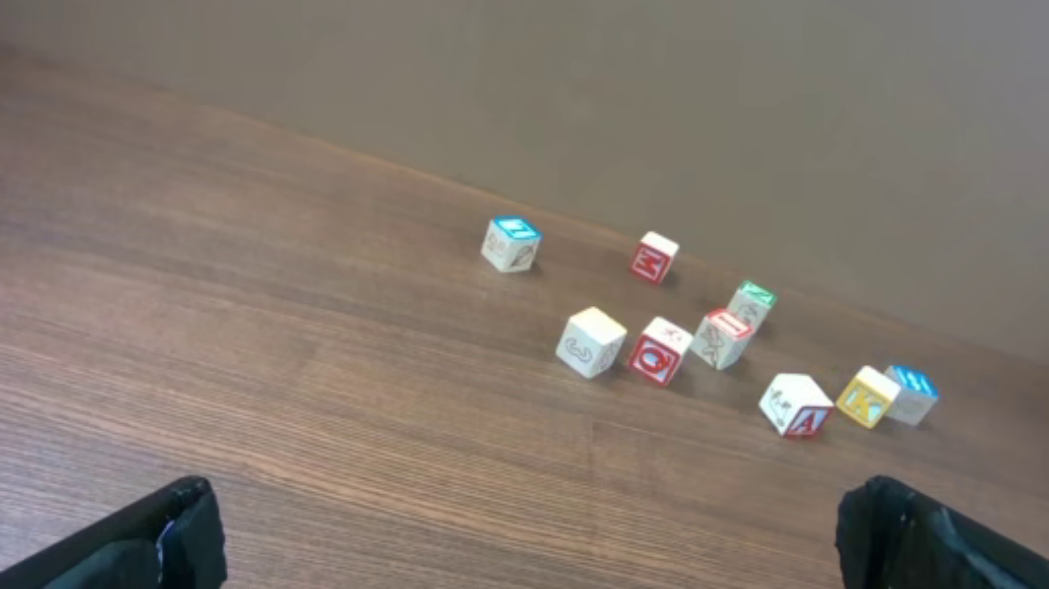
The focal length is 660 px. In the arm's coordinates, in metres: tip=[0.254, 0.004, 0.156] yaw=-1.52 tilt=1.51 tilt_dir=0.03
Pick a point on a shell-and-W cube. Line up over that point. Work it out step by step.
Shell-and-W cube: at (510, 246)
Going straight down, the gripper lands: below the image
Offset right in the image ≈ 0.022 m
Offset up in the image ≈ 0.376 m
Image right, in the arm's axes = (cos(yaw), sin(yaw)) = (cos(-1.52), sin(-1.52)) = (0.051, -0.999)
Image up, in the arm's axes = (-sin(yaw), cos(yaw)) = (0.999, 0.051)
Move = offset right × image right + offset up × image up = 0.022 × (0.051, -0.999) + 0.376 × (0.999, 0.051) = (0.377, -0.003) m
Goal = tip + move = (0.254, 0.004) + (0.377, -0.003) = (0.631, 0.001) m
Length of the move = √(0.377² + (-0.003)²) = 0.377 m
Lined up to begin with (within 0.02 m)? 0.377 ≥ 0.02, so no
